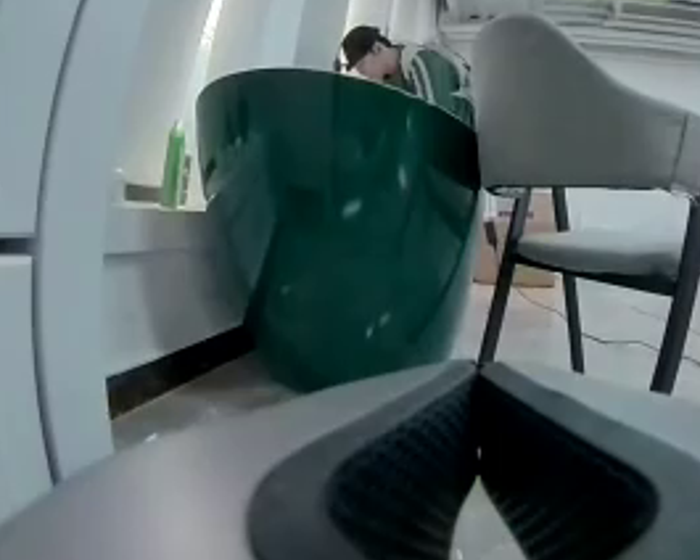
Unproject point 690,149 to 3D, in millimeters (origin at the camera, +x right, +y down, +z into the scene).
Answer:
(416, -145, 355)

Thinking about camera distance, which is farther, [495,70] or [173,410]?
[173,410]

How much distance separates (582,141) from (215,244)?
3.143 ft

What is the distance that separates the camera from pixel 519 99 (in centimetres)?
50.9

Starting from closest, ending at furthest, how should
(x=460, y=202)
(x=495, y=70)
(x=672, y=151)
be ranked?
(x=672, y=151) < (x=495, y=70) < (x=460, y=202)

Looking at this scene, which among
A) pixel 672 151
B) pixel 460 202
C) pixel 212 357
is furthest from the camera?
pixel 212 357

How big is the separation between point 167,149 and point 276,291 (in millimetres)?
491

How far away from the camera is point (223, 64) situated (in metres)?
1.18

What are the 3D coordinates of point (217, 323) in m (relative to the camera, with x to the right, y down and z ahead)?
(-0.373, 0.128, 1.194)

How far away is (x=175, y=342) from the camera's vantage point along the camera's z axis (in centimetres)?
103.7

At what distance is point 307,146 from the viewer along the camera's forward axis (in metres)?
0.68

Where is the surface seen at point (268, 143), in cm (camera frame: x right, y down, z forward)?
(-15.5, -23.7, 71.0)

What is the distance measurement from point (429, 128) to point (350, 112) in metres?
0.14

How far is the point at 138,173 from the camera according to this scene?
1.09m

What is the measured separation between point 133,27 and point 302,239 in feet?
1.84

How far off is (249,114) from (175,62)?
0.63 metres

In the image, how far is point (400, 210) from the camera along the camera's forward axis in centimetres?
71.9

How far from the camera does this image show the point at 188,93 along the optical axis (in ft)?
3.89

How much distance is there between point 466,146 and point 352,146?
0.696ft

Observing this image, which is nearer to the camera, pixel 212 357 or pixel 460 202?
pixel 460 202

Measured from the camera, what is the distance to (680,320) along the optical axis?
1.303ft

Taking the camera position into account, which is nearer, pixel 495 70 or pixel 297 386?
pixel 495 70

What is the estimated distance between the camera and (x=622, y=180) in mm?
424
